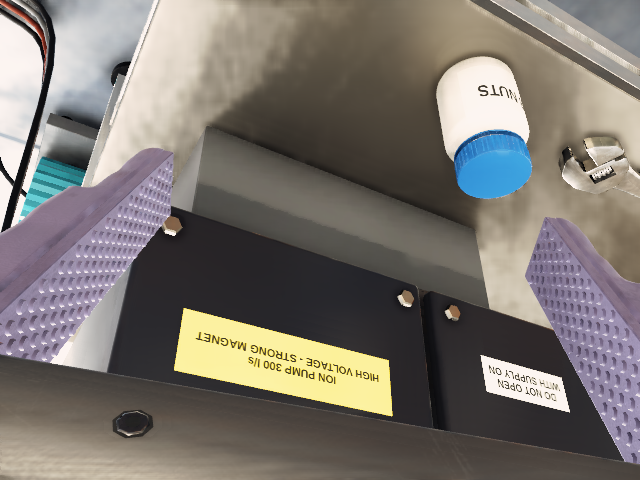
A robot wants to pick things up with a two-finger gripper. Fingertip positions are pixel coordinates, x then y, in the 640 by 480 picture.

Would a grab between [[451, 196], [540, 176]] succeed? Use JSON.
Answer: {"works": false, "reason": "misses"}

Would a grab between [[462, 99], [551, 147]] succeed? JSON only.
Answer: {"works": true}

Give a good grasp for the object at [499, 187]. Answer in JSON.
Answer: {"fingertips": [[433, 154], [542, 126]]}

